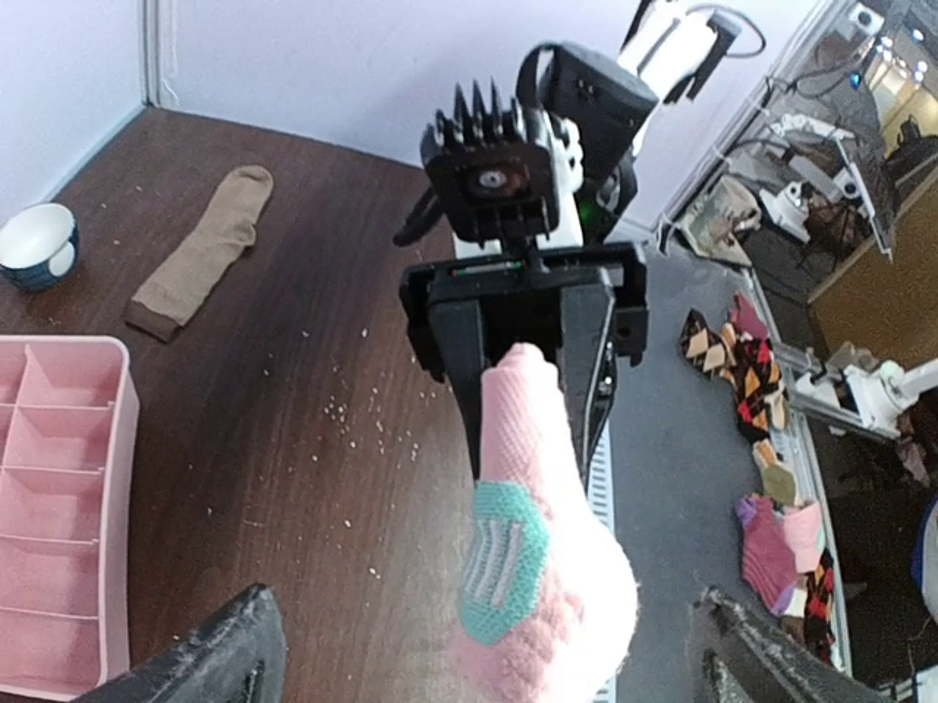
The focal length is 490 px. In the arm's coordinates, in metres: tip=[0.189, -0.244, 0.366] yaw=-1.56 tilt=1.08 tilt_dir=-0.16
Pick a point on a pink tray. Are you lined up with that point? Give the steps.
Pink tray: pixel (69, 567)
Going straight down, the gripper lands at: (358, 657)
Gap right in the picture: about -0.277 m
Gap up in the picture: about 0.021 m
Picture right, in the arm's axes = (cos(yaw), sin(yaw)) = (cos(-1.56), sin(-1.56)) = (0.011, -1.000)
Picture up, in the arm's axes = (-sin(yaw), cos(yaw)) = (1.000, 0.011)
Move = gap right * picture right + gap up * picture up = -0.277 * (0.011, -1.000) + 0.021 * (1.000, 0.011) = (0.018, 0.277) m
Goal = tip + move = (0.189, -0.244) + (0.018, 0.277) = (0.207, 0.033) m
Length of the move = sqrt(0.018^2 + 0.277^2) = 0.278 m
Lined up (within 0.02 m)? 0.278 >= 0.02, so no
